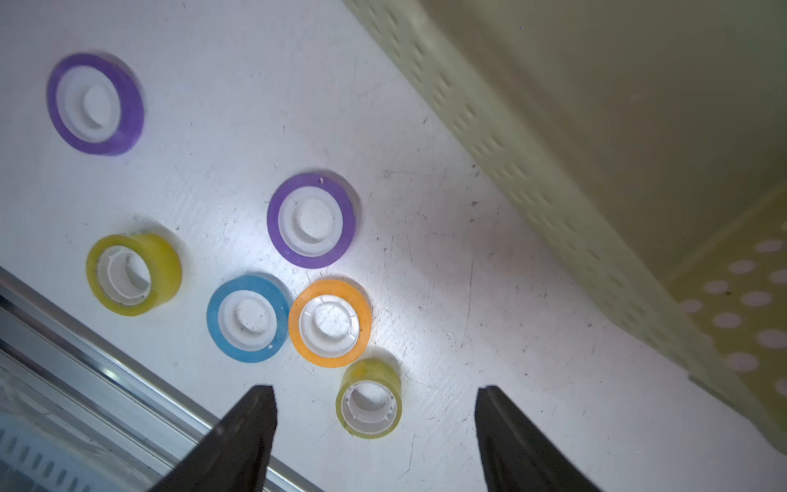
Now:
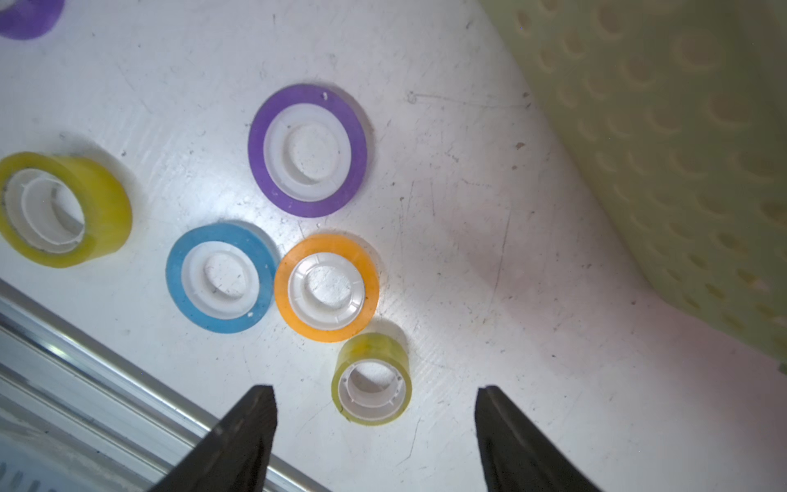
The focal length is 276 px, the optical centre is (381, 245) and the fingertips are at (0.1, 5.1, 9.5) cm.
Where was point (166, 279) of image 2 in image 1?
[206, 320]
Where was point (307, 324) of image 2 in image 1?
[315, 353]
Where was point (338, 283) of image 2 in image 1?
[338, 318]
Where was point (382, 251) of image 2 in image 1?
[372, 291]
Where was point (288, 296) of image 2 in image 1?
[299, 330]
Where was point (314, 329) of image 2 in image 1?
[321, 357]
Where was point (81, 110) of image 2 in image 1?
[149, 199]
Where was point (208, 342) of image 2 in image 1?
[238, 371]
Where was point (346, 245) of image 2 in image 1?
[343, 288]
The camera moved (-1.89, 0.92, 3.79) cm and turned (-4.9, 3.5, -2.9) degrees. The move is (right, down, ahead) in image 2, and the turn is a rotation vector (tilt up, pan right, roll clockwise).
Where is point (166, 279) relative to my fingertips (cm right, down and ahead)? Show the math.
In image 1: (206, 320)
Lens distortion: small
Corrected for the turn = (206, 320) rotated by (4.9, -3.5, 2.9) degrees = (182, 288)
Shift in x = 182 − 166 = 16 px
Pixels from centre = 182 − 381 = -199 px
Depth = (focal length × move right − pixels from centre × move ahead) / shift = (276 × (-1.89) − (-199) × 3.79) / 16 = (-521.64 − (-754.21)) / 16 = 232.57 / 16 = 14.5 cm
Right of the camera ≈ -11.3 cm
Down from the camera ≈ 1.6 cm
From the fingertips = (right, down, depth) − fingertips = (-11.3, 1.6, 14.5) − (0.1, 5.1, 9.5) = (-11.4, -3.5, 5.0) cm
Would the fingertips close on that exact spot? no
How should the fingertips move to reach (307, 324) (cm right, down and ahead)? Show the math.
In image 1: (315, 353)
Lens distortion: small, but non-square pixels can throw off triangulation
Depth by eye ≈ 14.9 cm
Right of the camera ≈ -4.0 cm
Down from the camera ≈ 4.0 cm
From the fingertips = (right, down, depth) − fingertips = (-4.0, 4.0, 14.9) − (0.1, 5.1, 9.5) = (-4.1, -1.1, 5.4) cm
Would the fingertips close on that exact spot? no
